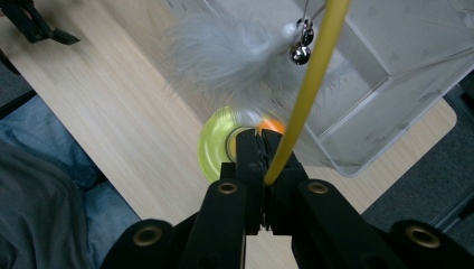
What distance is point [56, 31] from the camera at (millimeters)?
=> About 395 millimeters from the camera.
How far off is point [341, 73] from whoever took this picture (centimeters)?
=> 47.4 centimeters from the camera.
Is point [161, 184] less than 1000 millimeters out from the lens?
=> Yes
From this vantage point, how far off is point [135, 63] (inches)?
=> Roughly 18.0 inches from the viewpoint.
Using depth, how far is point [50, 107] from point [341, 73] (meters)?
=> roughly 0.553 meters
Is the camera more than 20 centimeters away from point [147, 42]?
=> Yes
